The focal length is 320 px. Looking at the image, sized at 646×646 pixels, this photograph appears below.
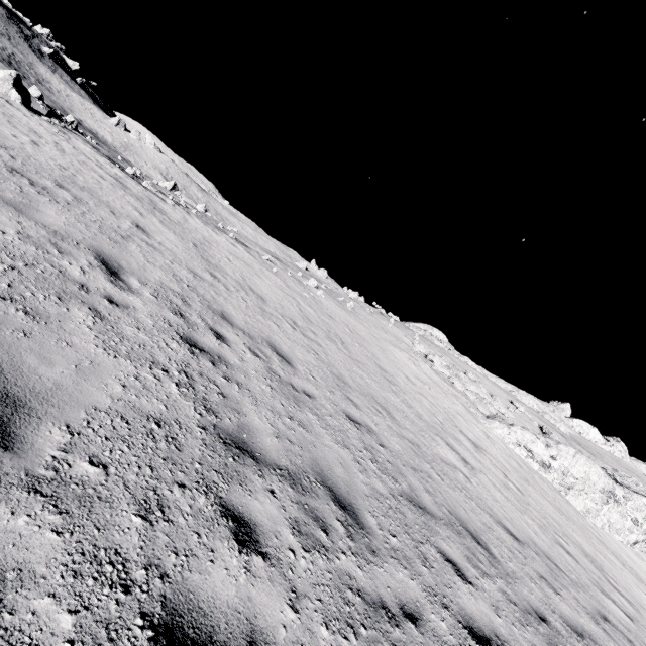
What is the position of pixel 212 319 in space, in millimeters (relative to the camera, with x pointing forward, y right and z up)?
(7129, -2439, 78)

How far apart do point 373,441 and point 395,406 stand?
13.1 feet

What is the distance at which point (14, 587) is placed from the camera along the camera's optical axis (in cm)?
178

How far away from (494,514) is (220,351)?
858 cm

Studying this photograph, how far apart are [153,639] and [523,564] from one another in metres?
8.47

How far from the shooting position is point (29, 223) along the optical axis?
5434 mm

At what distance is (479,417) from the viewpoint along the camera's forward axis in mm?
18062

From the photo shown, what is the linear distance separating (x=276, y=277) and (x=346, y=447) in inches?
458

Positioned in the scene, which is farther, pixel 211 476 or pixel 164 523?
pixel 211 476

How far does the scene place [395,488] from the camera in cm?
622

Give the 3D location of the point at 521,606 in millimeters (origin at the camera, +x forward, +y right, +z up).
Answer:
(5676, 3485, -4975)

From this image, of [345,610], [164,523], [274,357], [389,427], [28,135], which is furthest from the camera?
[28,135]

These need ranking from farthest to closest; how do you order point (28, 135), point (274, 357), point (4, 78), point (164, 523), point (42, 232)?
1. point (4, 78)
2. point (28, 135)
3. point (274, 357)
4. point (42, 232)
5. point (164, 523)

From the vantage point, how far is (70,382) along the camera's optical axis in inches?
127

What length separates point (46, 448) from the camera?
2521 mm

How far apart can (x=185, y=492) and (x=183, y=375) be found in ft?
6.33

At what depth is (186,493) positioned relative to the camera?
9.94ft

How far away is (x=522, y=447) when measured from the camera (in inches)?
674

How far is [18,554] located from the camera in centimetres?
190

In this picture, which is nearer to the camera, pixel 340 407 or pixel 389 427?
pixel 340 407

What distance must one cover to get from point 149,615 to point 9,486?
1261 mm

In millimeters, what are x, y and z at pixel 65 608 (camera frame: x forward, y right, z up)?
(1843, -1471, -1627)
